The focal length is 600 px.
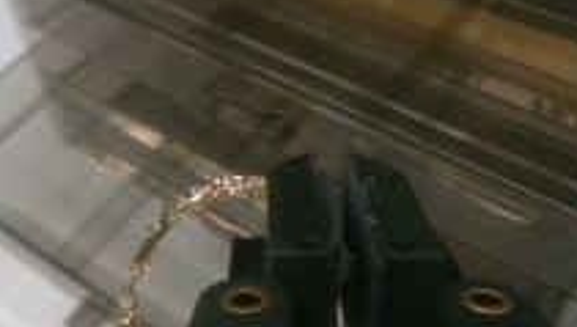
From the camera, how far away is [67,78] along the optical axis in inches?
9.90

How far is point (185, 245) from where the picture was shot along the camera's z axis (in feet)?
0.856

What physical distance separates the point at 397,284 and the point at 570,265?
0.110 metres

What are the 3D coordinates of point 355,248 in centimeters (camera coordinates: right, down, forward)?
(1.0, 1.2, 8.6)

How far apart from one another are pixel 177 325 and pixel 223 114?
0.093m

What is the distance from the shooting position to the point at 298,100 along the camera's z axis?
0.611ft

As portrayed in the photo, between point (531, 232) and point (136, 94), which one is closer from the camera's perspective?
point (531, 232)

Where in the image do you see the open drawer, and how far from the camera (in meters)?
(17, 177), 0.284 meters

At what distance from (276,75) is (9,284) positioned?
0.495 ft

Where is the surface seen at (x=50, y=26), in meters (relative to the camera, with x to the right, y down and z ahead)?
(-0.094, -0.054, 0.234)

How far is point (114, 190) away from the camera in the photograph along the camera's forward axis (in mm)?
279

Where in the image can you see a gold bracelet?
[149,245]

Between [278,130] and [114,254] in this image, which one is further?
[114,254]

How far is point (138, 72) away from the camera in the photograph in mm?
222

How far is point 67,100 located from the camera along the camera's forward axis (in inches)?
10.43

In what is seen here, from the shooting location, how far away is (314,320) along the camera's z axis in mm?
78

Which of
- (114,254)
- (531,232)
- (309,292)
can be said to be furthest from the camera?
(114,254)

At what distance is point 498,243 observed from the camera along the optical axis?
17.5 centimetres
